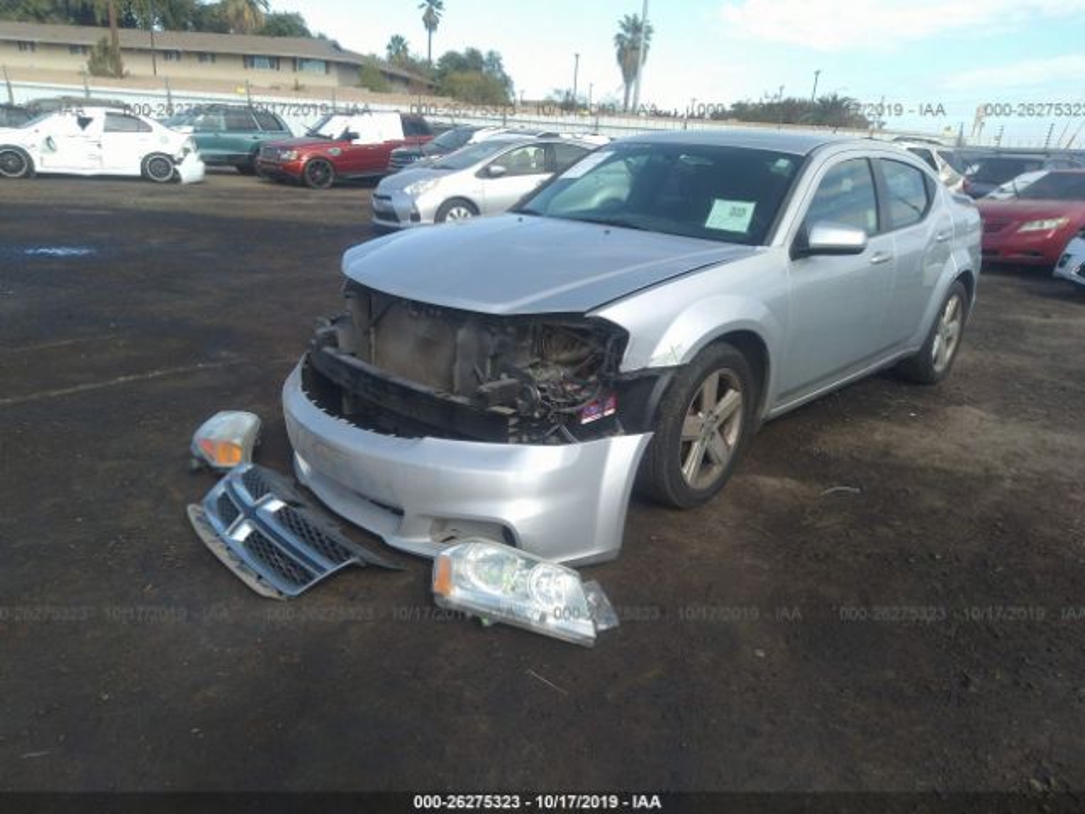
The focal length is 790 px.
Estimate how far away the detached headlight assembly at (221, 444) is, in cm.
383.0
